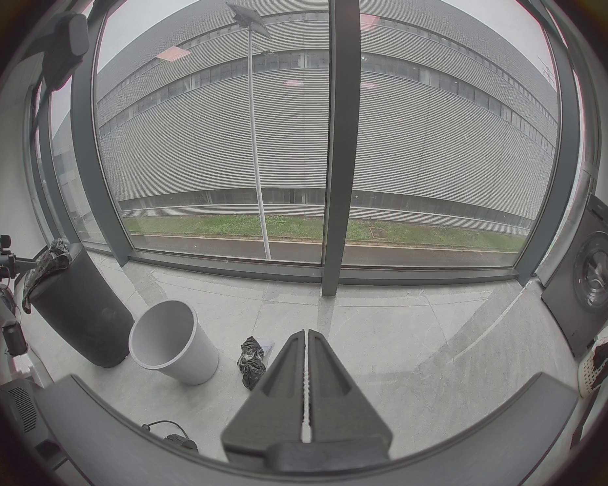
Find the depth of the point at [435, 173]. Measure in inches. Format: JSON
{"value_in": 22.4}
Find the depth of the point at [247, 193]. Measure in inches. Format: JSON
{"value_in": 27.1}
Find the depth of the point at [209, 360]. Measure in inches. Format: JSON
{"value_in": 16.3}
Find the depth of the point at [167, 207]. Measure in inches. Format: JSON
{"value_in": 29.5}
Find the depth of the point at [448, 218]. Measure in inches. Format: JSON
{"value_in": 26.1}
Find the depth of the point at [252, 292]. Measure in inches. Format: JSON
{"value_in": 29.4}
